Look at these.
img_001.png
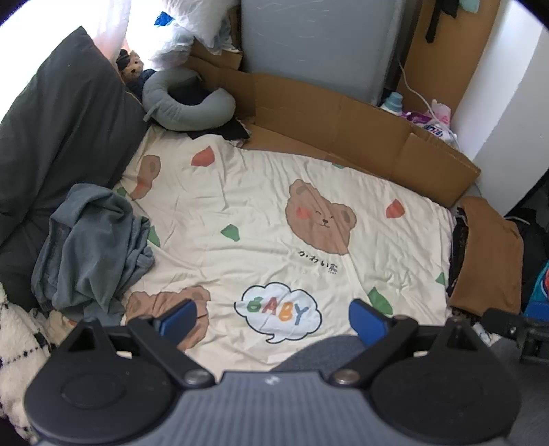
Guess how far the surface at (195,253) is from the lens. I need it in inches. 21.8 inches
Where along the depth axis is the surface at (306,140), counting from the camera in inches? 29.2 inches
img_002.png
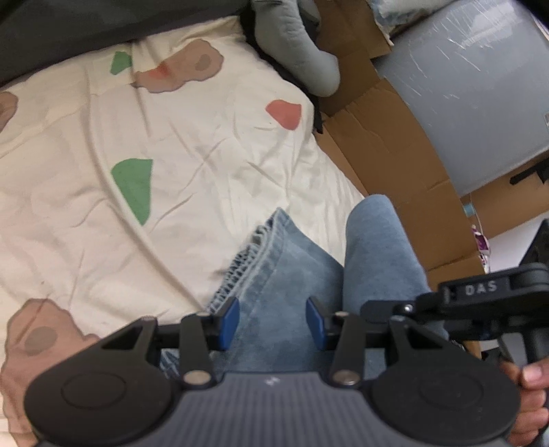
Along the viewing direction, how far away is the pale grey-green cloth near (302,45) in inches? 13.3 inches
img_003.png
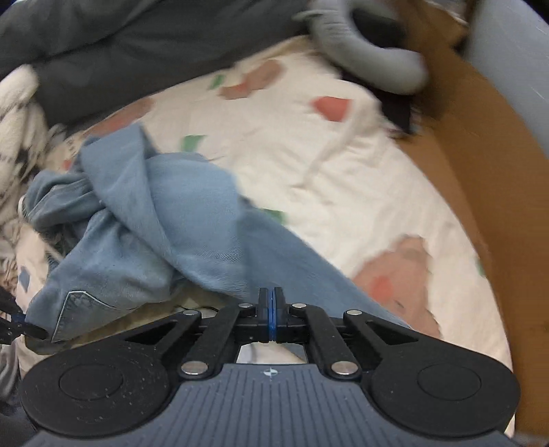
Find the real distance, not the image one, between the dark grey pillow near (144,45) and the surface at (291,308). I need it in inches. 24.6 inches
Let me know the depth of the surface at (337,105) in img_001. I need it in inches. 23.1 inches
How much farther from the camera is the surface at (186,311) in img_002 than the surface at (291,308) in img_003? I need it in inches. 4.2 inches
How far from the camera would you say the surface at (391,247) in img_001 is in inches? 21.9 inches
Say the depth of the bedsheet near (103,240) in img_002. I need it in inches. 7.1 inches
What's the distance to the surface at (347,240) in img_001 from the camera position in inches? 22.3 inches
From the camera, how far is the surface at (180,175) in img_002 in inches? 10.0 inches
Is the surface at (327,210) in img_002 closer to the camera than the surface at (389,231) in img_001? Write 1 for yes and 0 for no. 1
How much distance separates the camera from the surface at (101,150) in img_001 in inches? 20.7 inches
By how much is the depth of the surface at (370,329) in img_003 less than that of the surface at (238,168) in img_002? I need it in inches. 9.4 inches
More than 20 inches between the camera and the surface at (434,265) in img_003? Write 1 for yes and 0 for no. 0
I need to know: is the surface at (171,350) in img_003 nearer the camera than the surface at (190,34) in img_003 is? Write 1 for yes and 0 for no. 1
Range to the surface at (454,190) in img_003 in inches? 17.3 inches
